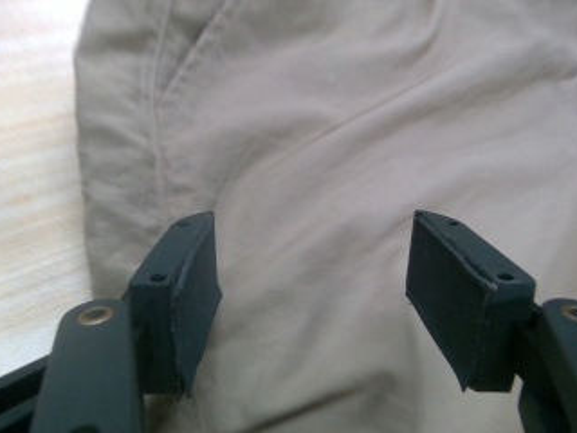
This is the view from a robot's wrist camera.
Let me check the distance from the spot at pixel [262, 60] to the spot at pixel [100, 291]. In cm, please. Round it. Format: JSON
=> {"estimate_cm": 12}
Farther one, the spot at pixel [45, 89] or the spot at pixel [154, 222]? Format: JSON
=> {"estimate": "spot at pixel [45, 89]"}
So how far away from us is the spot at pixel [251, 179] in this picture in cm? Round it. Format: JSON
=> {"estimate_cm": 13}
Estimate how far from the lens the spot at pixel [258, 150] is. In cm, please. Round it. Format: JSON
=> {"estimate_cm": 14}
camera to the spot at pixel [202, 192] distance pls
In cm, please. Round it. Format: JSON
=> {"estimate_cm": 12}
